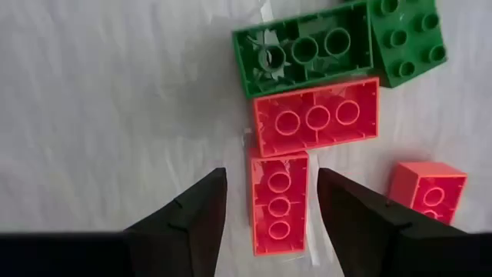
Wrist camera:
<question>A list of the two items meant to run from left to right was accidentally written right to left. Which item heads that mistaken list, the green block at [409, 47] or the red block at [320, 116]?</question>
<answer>The green block</answer>
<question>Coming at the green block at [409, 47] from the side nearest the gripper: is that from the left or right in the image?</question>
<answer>Left</answer>
